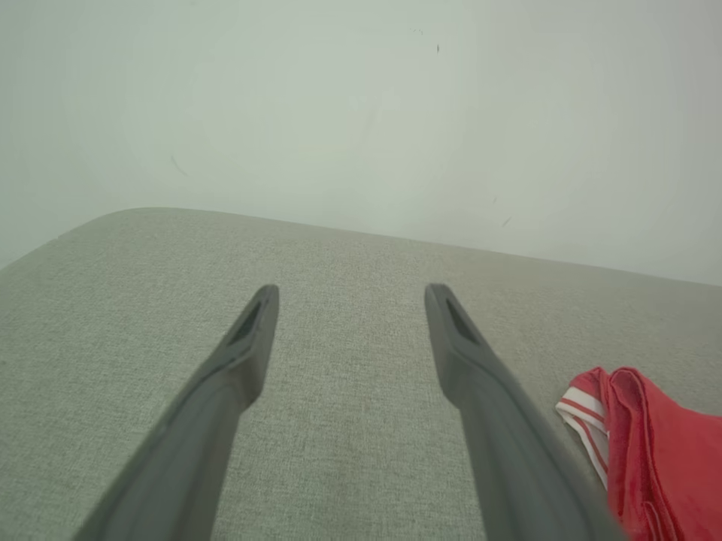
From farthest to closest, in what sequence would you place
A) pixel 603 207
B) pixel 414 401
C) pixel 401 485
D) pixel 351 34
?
pixel 603 207 → pixel 351 34 → pixel 414 401 → pixel 401 485

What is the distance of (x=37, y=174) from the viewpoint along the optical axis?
2.046 ft

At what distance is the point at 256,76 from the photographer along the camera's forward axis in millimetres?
556

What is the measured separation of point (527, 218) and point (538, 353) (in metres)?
0.420

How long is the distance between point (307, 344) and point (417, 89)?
46.3cm

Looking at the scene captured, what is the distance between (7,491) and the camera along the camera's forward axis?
0.158 metres

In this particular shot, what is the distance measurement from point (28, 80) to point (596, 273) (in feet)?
2.976

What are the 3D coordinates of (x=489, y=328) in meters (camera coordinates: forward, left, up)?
(0.313, -0.111, -0.050)

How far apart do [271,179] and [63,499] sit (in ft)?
1.762

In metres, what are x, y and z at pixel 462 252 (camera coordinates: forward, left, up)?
(0.471, -0.130, 0.023)

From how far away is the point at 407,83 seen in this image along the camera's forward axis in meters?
0.561

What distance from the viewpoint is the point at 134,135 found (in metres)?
0.594

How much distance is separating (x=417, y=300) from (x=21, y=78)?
28.62 inches

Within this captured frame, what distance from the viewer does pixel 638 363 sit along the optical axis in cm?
30.2

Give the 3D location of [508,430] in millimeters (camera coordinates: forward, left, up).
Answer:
(65, -27, -29)

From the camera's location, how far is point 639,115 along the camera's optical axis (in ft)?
1.887

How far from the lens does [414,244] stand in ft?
1.539

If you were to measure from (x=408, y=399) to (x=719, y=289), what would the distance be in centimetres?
54.6

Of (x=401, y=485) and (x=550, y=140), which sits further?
(x=550, y=140)

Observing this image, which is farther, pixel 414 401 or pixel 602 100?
pixel 602 100

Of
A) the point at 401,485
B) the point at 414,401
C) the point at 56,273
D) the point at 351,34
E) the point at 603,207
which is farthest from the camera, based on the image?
the point at 603,207

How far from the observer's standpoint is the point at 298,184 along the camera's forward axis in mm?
629

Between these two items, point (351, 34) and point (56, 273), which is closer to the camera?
point (56, 273)
